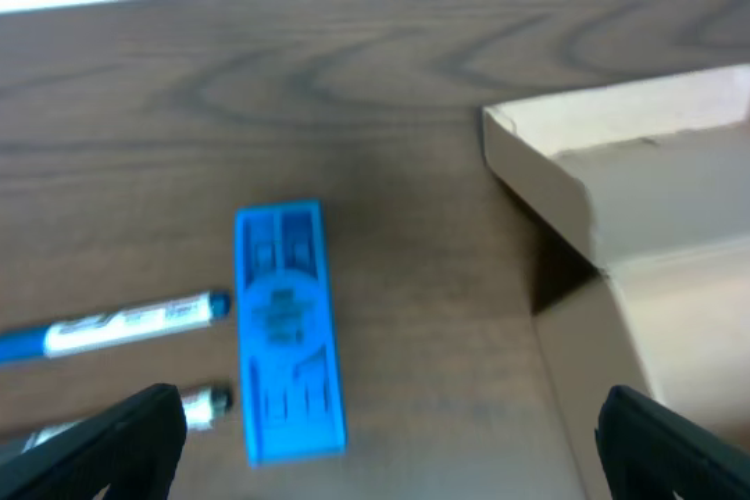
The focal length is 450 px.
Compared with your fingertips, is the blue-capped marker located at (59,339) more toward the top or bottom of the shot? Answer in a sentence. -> The blue-capped marker located at (59,339) is closer to the top edge than the fingertips.
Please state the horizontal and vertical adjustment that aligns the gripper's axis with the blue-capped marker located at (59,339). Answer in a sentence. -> The alignment correction needed for the blue-capped marker located at (59,339) in the end effector's frame is 18.5 cm to the left and 8.3 cm down.
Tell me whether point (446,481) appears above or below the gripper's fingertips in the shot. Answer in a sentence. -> Point (446,481) appears below the gripper's fingertips in the shot.
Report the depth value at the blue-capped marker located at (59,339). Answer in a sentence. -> From the viewpoint of this photo, the blue-capped marker located at (59,339) is 25.1 cm away.
